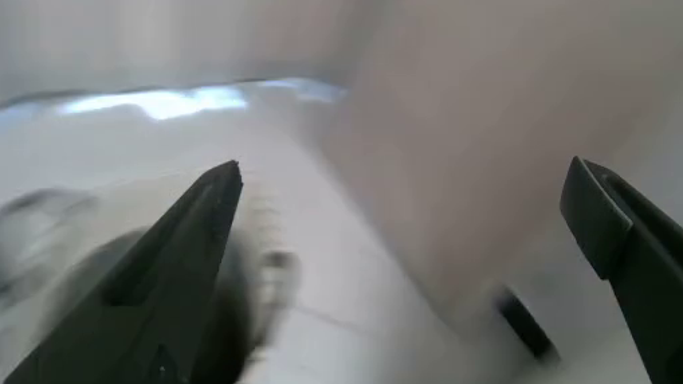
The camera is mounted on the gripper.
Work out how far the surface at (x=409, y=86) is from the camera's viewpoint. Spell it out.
one thousand one hundred thirty-five millimetres
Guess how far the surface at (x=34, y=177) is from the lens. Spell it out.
one thousand ninety-three millimetres
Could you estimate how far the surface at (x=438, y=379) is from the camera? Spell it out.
one thousand one hundred fifty-one millimetres
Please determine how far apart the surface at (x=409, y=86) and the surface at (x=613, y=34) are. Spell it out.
four hundred ninety-two millimetres
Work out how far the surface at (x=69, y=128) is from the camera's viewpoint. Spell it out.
one thousand two hundred six millimetres
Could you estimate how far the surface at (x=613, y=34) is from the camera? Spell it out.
seven hundred eighty-one millimetres
